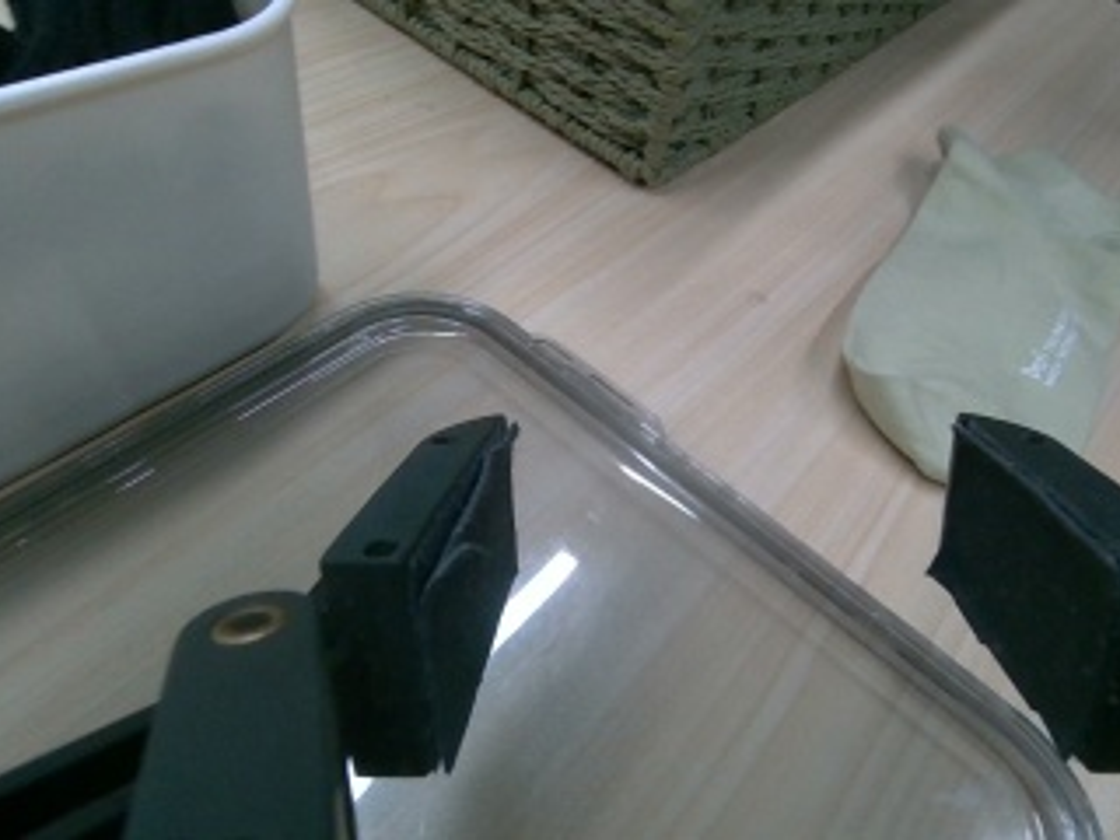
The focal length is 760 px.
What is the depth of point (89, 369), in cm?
14.1
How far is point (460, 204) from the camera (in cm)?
22.4
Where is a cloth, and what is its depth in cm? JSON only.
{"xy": [1020, 264], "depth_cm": 26.0}
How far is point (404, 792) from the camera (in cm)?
13.0
